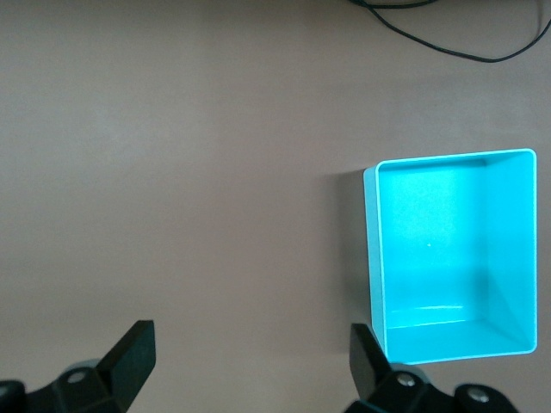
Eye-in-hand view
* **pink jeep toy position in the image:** not visible
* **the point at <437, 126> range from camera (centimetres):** 58
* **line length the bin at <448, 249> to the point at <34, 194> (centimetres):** 74
